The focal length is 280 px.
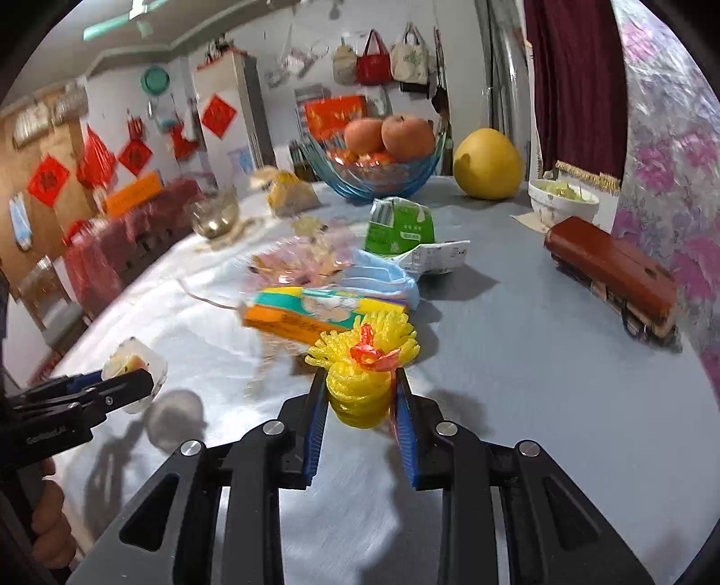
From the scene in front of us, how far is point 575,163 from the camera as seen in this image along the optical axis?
1.877ft

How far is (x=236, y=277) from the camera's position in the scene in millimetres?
312

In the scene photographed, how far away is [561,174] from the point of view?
26.69 inches

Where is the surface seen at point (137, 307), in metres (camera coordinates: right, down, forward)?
(-0.321, 0.001, 0.301)

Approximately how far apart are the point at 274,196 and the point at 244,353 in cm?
34.6

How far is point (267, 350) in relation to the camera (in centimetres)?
21.0

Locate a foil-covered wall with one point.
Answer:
[675, 180]

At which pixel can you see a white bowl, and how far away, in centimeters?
(563,203), 26.6 centimeters

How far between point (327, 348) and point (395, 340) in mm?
31

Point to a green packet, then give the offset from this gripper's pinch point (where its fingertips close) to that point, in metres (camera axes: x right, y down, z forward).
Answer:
(398, 225), offset (0.036, -0.118, 0.141)

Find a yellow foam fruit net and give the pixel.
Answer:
(362,374)

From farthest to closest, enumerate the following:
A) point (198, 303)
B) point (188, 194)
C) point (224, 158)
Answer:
point (224, 158)
point (188, 194)
point (198, 303)

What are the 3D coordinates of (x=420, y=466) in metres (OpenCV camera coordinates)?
(0.016, 0.043, 0.065)

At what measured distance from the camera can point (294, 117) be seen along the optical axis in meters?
1.985

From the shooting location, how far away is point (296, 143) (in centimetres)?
202.5

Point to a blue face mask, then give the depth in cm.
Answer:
(383,279), 20.8 cm

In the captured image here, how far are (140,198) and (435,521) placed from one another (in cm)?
181.0

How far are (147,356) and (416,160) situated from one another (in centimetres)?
42.5

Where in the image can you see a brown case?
[612,270]

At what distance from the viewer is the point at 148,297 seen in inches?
12.52

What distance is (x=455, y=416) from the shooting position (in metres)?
0.145

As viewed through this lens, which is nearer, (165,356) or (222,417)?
(222,417)

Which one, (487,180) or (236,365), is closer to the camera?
(236,365)
